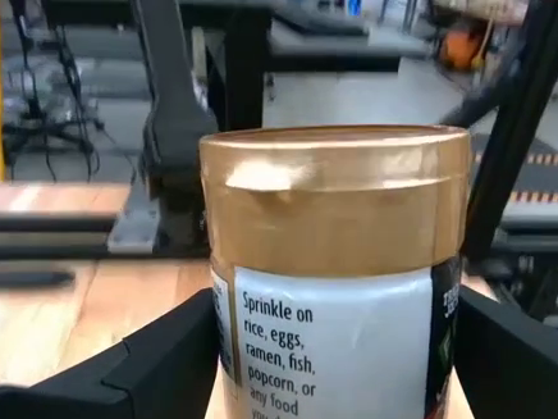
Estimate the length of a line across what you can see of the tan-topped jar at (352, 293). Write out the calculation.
Physical span ≈ 5.0 cm
Edge pixels: (215, 293), (456, 293)
Span in pixels = 456 − 215 = 241 px
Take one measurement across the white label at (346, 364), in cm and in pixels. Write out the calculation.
Physical span ≈ 3.8 cm
Edge pixels: (239, 364), (425, 365)
Span in pixels = √((425 − 239)² + (365 − 364)²) = 186 px
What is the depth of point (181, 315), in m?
0.09
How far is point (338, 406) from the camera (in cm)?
8.2
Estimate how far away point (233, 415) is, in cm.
9.5
